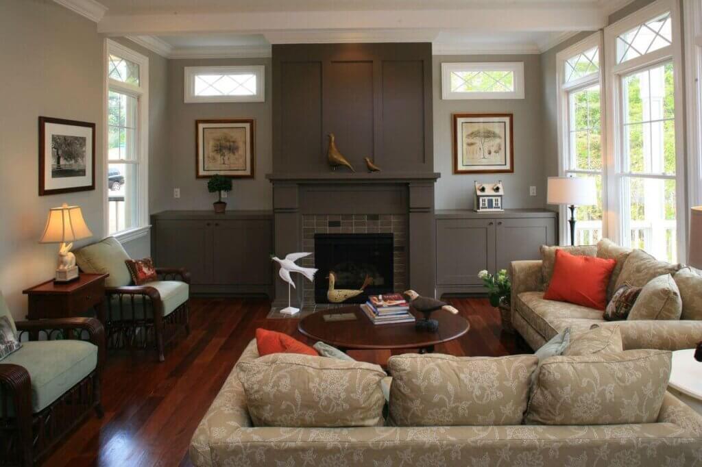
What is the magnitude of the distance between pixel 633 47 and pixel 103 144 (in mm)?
4633

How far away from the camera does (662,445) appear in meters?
1.64

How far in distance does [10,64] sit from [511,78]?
5.08m

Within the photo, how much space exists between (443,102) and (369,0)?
7.11 ft

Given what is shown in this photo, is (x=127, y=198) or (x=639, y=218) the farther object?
(x=127, y=198)

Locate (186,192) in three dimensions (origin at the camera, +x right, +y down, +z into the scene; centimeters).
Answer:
(-199, -50, 669)

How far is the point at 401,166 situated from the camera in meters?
5.74

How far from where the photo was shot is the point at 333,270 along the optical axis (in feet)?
19.4

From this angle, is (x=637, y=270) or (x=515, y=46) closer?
(x=637, y=270)

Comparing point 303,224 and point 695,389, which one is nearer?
point 695,389

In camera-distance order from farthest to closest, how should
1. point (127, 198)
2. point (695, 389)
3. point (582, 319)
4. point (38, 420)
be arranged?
1. point (127, 198)
2. point (582, 319)
3. point (38, 420)
4. point (695, 389)

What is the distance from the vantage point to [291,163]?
574cm

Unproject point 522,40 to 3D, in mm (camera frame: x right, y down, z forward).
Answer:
(1950, -2200, 6309)

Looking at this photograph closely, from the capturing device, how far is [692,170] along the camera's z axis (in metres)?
3.83

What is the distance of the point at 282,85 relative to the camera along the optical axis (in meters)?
5.70

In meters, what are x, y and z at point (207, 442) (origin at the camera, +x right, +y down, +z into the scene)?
(-0.43, 0.63, 1.67)

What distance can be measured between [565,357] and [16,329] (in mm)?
3013

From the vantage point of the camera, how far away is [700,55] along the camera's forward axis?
3746 millimetres

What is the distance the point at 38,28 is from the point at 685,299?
15.4 ft

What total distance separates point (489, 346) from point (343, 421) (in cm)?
305

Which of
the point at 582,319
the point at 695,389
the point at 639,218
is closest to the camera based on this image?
the point at 695,389

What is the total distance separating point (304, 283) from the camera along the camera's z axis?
583 cm

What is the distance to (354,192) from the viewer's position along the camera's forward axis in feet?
18.8
